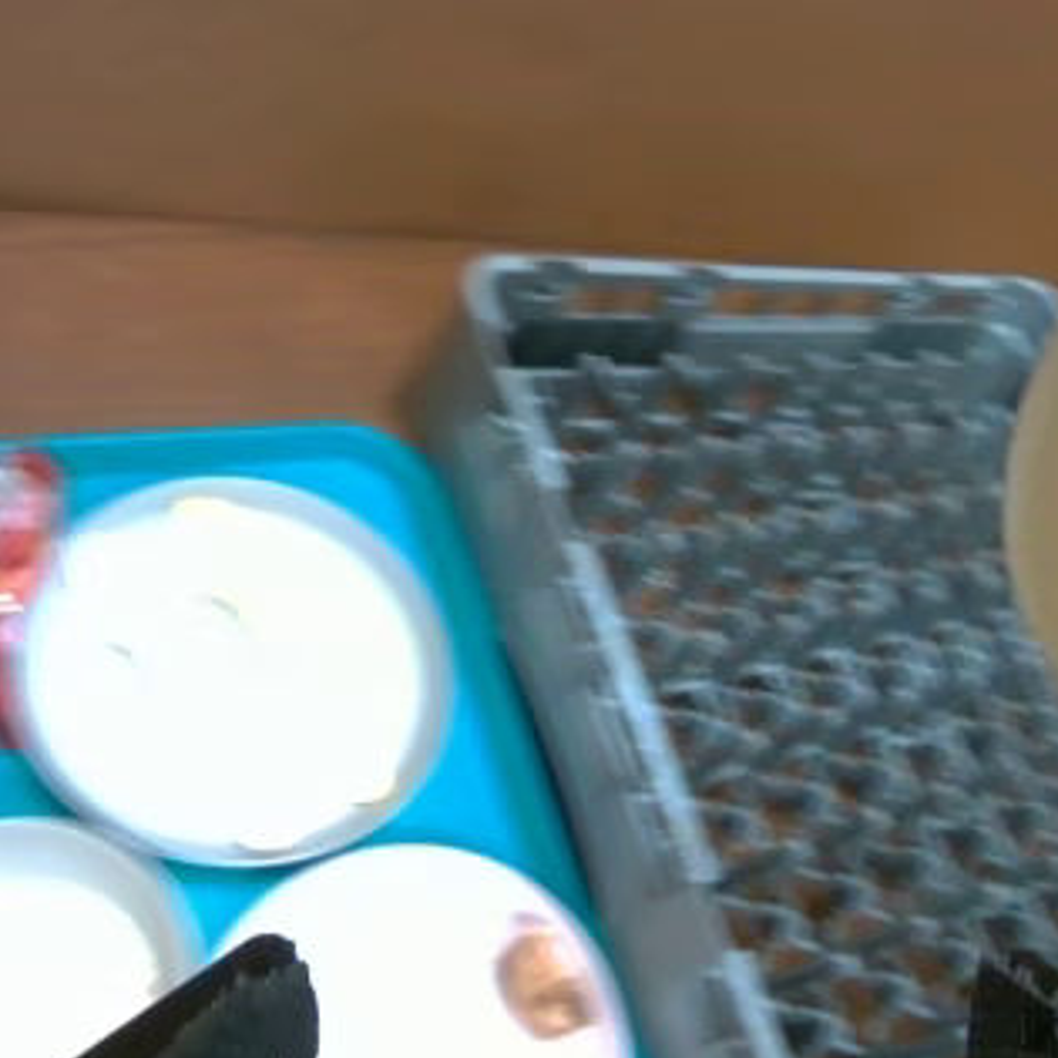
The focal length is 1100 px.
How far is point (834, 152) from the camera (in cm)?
73.7
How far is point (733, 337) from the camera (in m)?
0.687
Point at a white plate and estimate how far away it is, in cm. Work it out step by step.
Location: (233, 690)
Edges: (47, 579), (428, 770)
Size in the image = sqrt((428 - 47)^2 + (770 - 579)^2) = 426 px
True size ≈ 18.3 cm
Distance = focal length * true size / size in the image = 1100 * 18.3 / 426 = 47.3 cm
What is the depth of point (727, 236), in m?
0.780
